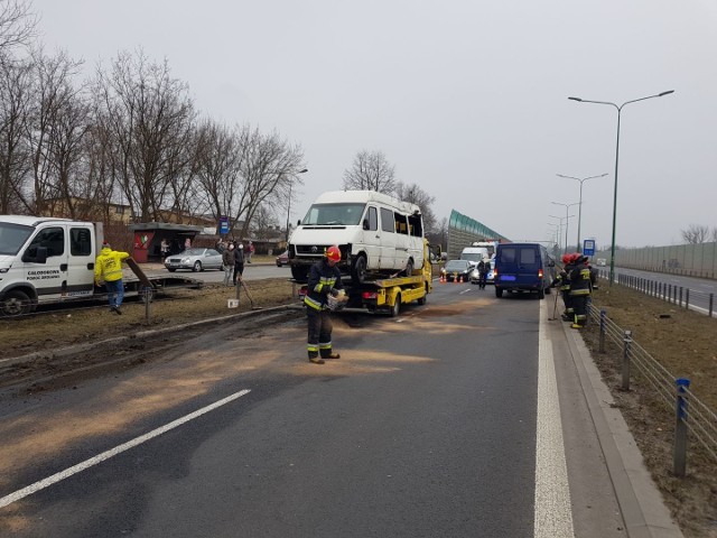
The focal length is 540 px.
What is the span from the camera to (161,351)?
9211mm

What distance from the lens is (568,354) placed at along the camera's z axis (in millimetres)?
9883

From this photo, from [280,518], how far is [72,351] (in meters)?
6.51

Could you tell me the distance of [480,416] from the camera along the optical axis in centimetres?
601

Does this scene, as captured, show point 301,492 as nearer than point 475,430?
Yes

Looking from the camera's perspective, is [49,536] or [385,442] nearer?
[49,536]

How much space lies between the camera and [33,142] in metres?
28.6

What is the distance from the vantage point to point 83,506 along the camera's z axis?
374 cm

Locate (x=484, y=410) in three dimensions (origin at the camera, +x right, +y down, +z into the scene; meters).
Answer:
(1.44, 1.62, 6.23)

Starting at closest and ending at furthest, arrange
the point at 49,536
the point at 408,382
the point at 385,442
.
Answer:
the point at 49,536, the point at 385,442, the point at 408,382

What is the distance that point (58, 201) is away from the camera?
3247 centimetres

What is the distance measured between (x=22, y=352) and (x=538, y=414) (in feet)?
24.8

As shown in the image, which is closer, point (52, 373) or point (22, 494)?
point (22, 494)

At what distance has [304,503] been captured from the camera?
383cm

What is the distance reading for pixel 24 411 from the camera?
5.89 meters

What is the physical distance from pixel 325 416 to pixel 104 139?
38.8 m

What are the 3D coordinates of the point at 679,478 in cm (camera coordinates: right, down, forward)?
(252, 164, 427)

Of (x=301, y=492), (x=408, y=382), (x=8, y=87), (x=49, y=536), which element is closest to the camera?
(x=49, y=536)

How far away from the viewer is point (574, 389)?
288 inches

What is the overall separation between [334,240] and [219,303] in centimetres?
516

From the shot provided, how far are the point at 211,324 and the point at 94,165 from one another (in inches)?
1234

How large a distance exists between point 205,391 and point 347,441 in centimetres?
245

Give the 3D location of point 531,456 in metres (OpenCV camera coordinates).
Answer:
(1.53, 1.66, 4.83)
